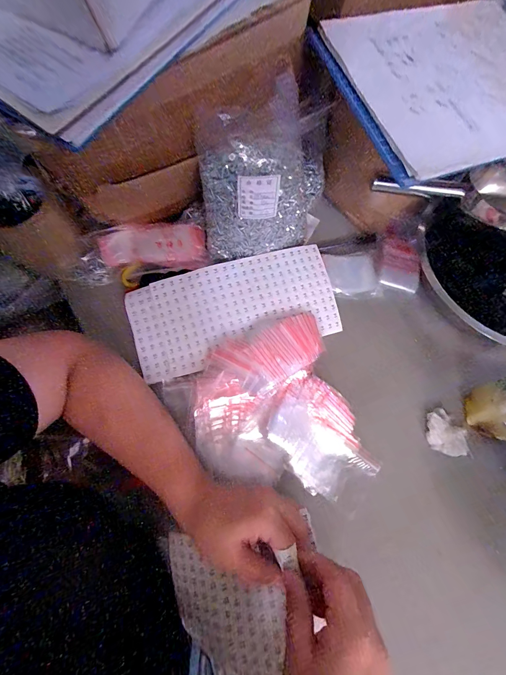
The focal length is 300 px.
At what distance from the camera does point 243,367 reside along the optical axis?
35.1 cm

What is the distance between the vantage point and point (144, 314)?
0.379 metres

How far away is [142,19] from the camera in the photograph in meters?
0.255

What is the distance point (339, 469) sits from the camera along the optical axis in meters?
0.344

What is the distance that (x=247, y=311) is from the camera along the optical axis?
0.379 metres

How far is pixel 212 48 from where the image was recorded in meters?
0.278

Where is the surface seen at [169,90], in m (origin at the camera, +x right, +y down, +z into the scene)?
(-0.077, -0.228, 0.277)

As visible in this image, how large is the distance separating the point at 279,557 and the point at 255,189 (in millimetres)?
355

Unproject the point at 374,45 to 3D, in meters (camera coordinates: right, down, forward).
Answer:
(0.126, -0.302, 0.311)

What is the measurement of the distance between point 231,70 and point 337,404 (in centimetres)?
38.0

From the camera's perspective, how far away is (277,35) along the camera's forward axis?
0.303 metres

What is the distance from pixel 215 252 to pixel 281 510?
309 mm

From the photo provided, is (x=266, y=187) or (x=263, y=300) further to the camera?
(x=263, y=300)

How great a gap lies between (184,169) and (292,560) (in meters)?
0.418

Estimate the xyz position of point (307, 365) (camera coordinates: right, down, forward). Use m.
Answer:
(0.066, 0.034, 0.364)

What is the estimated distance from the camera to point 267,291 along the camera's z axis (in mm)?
388

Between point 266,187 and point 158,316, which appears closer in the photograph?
point 266,187

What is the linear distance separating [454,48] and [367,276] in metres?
0.263

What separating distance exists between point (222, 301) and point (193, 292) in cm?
3.8

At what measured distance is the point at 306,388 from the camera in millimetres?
357
